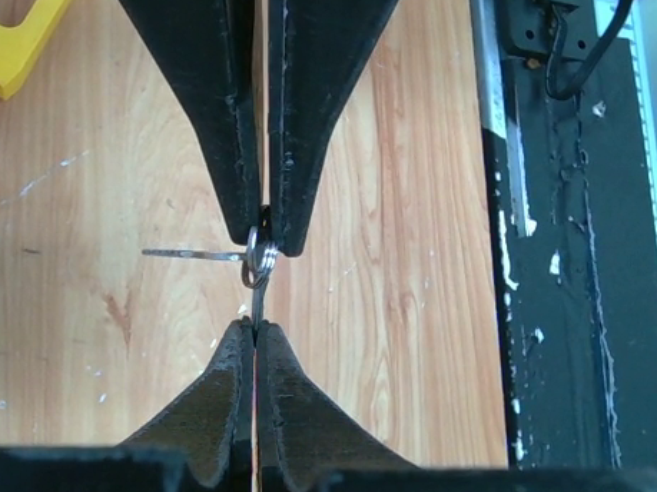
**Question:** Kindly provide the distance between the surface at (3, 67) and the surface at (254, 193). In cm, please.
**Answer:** Close to 19.1 cm.

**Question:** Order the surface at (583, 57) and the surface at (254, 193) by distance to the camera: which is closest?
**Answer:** It looks like the surface at (254, 193) is nearer.

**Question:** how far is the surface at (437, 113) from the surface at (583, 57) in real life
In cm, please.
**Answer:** Around 11.4 cm.

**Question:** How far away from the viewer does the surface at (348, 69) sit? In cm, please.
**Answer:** Roughly 8.8 cm from the viewpoint.

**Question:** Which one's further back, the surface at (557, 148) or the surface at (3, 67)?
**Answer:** I think the surface at (557, 148).

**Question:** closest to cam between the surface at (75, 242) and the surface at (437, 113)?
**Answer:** the surface at (75, 242)

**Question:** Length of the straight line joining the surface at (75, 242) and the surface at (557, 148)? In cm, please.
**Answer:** About 28.7 cm, straight-line.

